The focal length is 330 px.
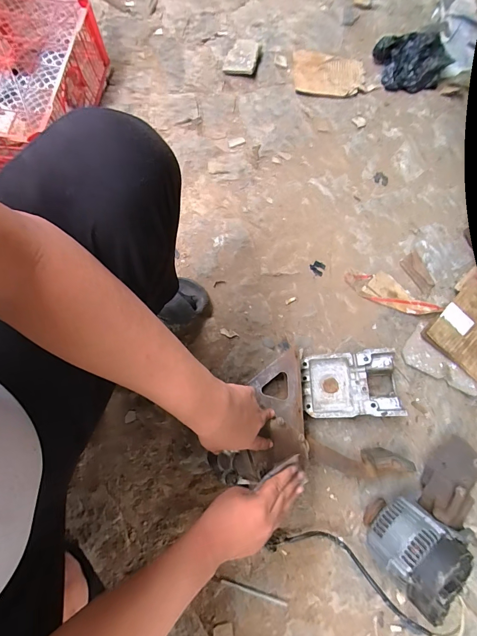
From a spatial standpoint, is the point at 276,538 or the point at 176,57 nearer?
the point at 276,538

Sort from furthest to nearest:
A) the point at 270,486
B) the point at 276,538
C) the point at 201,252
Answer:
the point at 201,252 → the point at 276,538 → the point at 270,486

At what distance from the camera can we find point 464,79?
32.87 inches

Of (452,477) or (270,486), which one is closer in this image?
(270,486)

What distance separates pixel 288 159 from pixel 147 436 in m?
0.745

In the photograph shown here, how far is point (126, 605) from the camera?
1.144 feet

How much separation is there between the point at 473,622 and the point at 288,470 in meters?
0.550

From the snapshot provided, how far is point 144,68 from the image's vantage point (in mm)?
856

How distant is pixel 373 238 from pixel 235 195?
0.360 meters

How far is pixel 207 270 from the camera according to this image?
0.786 metres

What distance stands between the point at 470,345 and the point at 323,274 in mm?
350

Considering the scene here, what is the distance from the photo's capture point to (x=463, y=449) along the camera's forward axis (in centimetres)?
62.5

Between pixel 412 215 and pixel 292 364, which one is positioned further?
pixel 412 215

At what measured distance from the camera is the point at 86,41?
0.764 metres

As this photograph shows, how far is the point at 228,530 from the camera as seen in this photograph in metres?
0.418

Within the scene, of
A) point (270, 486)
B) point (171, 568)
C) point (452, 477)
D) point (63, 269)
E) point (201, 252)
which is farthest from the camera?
point (201, 252)

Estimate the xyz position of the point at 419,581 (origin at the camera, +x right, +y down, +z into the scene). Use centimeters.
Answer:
(29.2, 42.5, 52.6)

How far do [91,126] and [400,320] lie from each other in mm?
719

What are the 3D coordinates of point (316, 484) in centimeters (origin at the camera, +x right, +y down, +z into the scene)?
(16.7, 36.0, 70.2)

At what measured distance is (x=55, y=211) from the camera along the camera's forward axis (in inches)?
11.18

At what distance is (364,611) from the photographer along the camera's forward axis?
654 millimetres

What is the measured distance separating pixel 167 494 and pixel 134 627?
1.168 feet

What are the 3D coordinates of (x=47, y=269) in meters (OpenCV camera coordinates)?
(-0.144, -0.037, 0.246)
